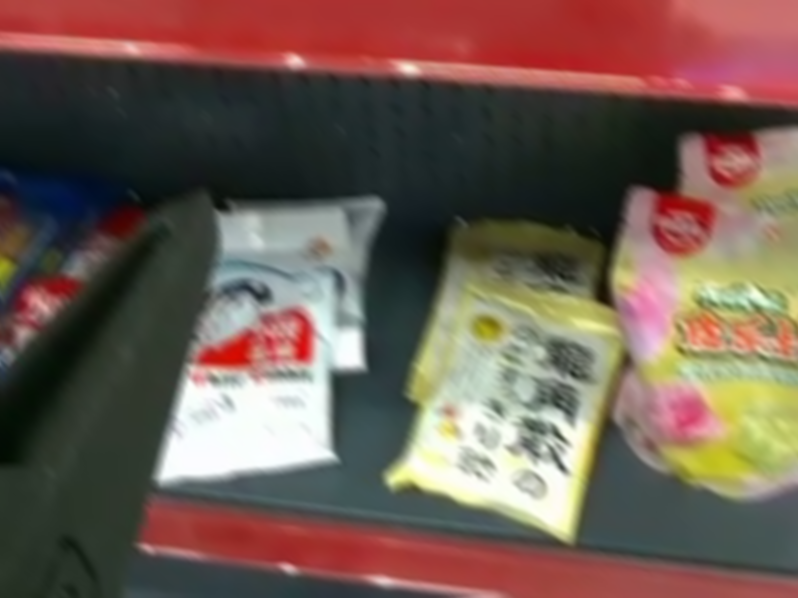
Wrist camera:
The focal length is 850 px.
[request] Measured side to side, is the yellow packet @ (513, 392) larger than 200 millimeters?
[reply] No.
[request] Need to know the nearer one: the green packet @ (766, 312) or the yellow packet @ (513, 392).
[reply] The green packet is closest.
